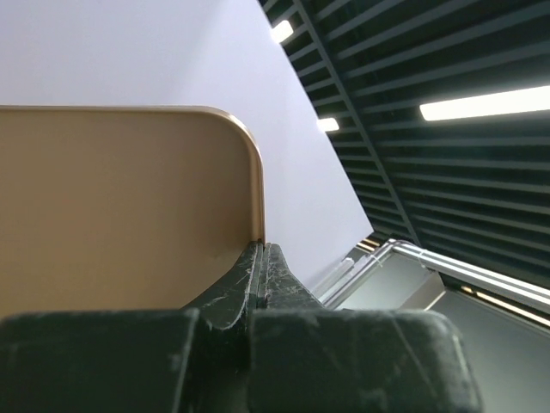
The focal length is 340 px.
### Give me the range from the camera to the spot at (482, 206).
2.51 metres.

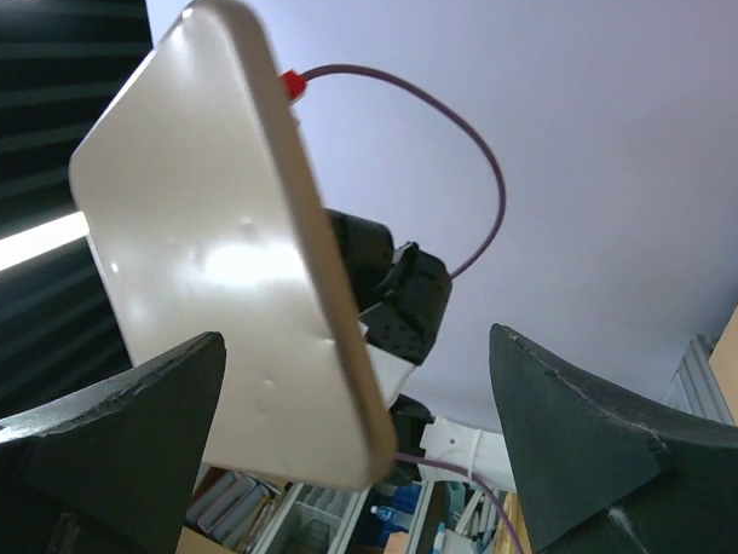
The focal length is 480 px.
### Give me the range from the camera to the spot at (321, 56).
0.70 metres.

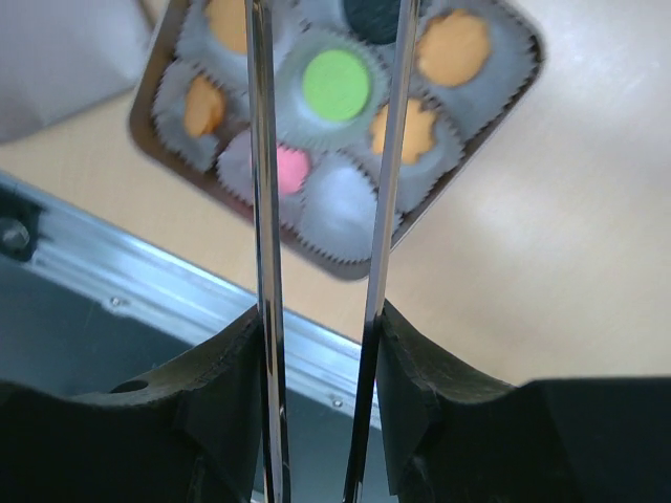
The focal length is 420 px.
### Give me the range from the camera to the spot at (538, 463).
0.03 metres.

